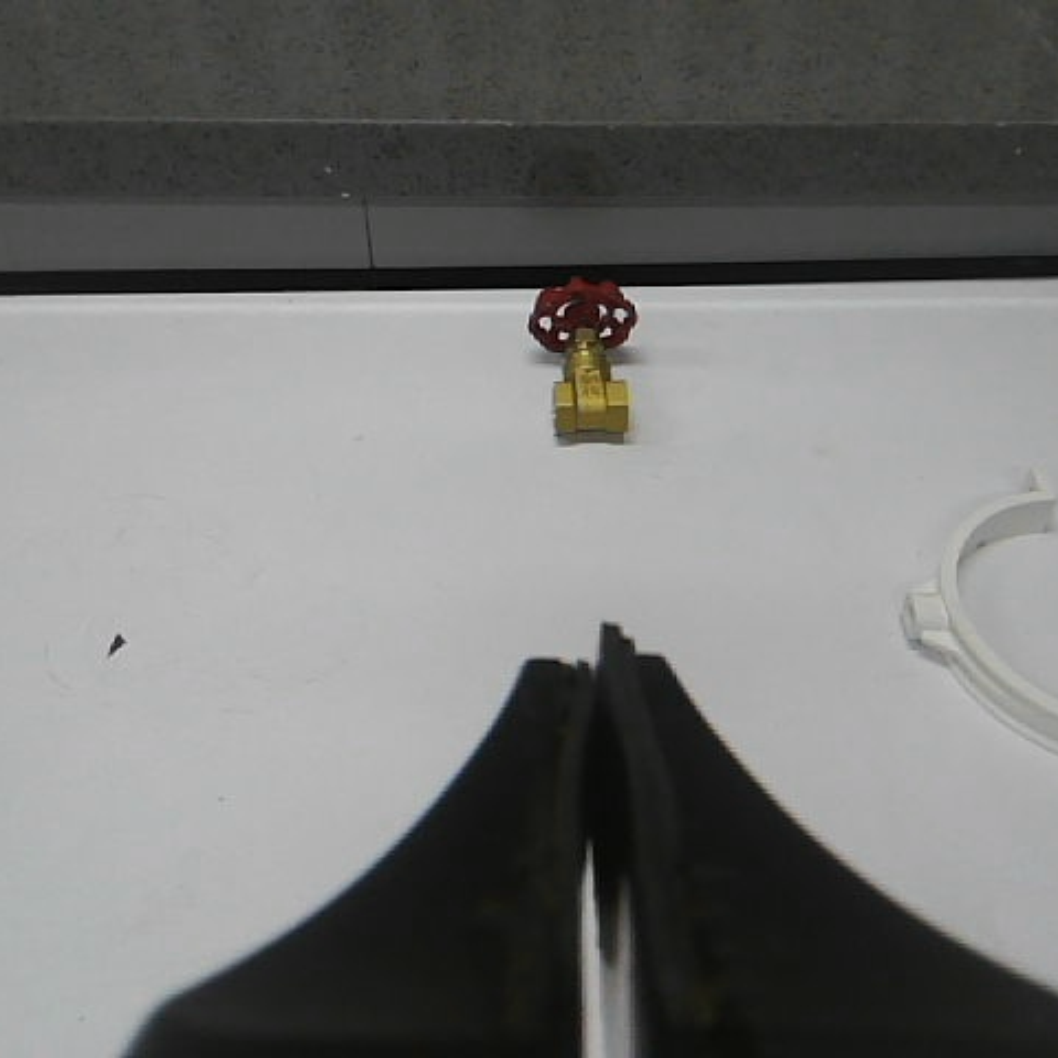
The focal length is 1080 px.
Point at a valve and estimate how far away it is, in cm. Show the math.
Location: (580, 318)
Edge pixels: (583, 278), (583, 430)
Size in pixels = 430 - 278 = 152 px
Physical size ~ 7.3 cm
Depth = focal length * physical size / size in pixels = 1080 * 7.3 / 152 = 51.9 cm
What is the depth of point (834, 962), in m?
0.063
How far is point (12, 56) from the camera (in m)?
0.540
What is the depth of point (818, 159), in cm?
53.1
